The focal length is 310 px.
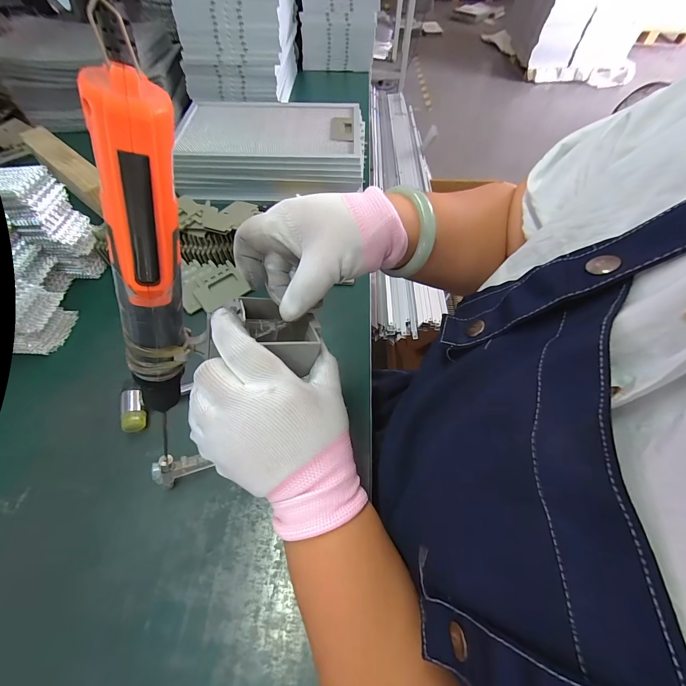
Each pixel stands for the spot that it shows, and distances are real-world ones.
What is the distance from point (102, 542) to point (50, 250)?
1.299 feet

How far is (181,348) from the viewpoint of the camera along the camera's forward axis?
0.215m

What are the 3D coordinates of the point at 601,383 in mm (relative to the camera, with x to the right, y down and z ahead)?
(109, 17, 130)

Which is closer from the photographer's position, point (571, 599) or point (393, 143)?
point (571, 599)

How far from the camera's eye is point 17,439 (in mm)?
366

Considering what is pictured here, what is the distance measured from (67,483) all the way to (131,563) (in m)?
0.125

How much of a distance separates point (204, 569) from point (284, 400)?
23.0 centimetres

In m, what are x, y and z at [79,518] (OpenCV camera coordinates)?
(-0.275, 0.184, 0.323)

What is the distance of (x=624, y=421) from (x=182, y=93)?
94.5 centimetres

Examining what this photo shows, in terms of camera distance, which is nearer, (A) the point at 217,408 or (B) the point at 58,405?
(A) the point at 217,408

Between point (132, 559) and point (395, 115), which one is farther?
point (395, 115)

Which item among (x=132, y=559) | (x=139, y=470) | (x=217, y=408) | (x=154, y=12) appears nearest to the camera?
(x=217, y=408)

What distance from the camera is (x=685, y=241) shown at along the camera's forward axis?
14.1cm

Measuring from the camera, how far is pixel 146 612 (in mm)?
274

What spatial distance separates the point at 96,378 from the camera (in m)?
0.397

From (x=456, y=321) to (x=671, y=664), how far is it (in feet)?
0.598

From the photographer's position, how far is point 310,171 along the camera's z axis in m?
0.535

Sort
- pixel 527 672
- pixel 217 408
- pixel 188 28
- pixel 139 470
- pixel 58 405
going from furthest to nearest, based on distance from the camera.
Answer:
pixel 188 28 → pixel 58 405 → pixel 139 470 → pixel 217 408 → pixel 527 672

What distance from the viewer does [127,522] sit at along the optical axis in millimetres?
317

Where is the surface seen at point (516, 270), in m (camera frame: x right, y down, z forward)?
(0.135, -0.056, 0.240)

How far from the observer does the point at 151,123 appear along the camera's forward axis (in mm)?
135

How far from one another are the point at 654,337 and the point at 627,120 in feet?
0.497

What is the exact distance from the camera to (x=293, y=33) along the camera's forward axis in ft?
2.758
